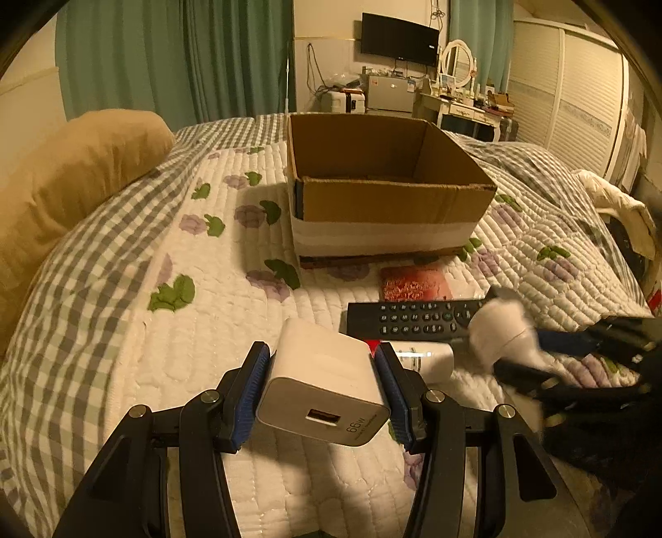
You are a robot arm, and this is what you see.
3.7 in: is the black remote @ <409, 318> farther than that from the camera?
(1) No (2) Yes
(2)
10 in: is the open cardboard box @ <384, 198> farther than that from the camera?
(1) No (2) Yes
(1)
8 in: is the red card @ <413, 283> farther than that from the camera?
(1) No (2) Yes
(2)
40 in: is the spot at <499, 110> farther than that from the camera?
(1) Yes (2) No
(1)
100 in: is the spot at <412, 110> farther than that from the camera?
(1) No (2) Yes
(1)
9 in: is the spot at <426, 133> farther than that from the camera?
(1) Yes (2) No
(1)
